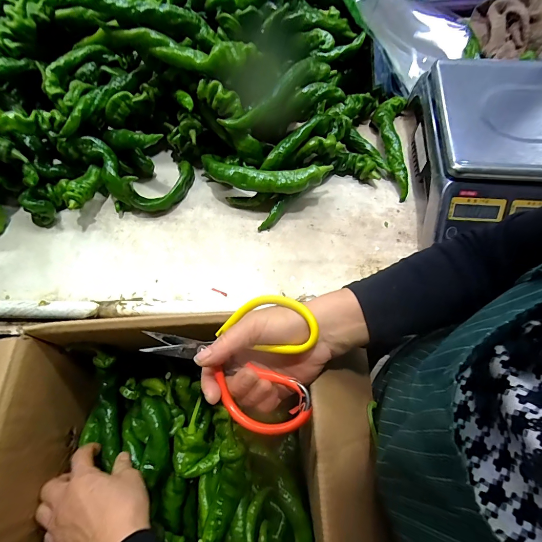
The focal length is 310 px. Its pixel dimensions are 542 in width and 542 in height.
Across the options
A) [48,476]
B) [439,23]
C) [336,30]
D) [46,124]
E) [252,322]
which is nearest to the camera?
[252,322]

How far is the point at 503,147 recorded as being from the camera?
436mm

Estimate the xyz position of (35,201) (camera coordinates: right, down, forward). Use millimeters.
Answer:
(-371, -110, 492)

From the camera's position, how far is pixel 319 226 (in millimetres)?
526

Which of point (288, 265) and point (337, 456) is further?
point (288, 265)

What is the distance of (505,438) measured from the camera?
0.656 feet

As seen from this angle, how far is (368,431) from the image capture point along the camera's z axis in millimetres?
353

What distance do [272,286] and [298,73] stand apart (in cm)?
32.7

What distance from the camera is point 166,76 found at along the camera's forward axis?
46.9 cm

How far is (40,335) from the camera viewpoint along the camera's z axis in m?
0.331

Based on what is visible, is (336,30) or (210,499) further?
(336,30)

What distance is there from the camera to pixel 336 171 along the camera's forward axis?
0.563 meters

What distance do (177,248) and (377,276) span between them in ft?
1.073

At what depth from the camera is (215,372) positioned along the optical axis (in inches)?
10.94

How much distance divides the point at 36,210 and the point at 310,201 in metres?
0.445

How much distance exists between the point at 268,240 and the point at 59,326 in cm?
30.9

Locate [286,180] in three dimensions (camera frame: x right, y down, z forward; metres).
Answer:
(0.023, -0.141, 0.486)

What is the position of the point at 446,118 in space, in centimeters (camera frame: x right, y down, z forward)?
(25.5, -22.2, 45.5)

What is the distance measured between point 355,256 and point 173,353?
32.4 cm

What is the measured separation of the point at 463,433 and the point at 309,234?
351 millimetres

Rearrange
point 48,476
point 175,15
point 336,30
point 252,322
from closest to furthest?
point 252,322, point 48,476, point 175,15, point 336,30

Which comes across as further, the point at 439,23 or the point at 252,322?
the point at 439,23

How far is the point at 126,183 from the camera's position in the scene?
1.586ft
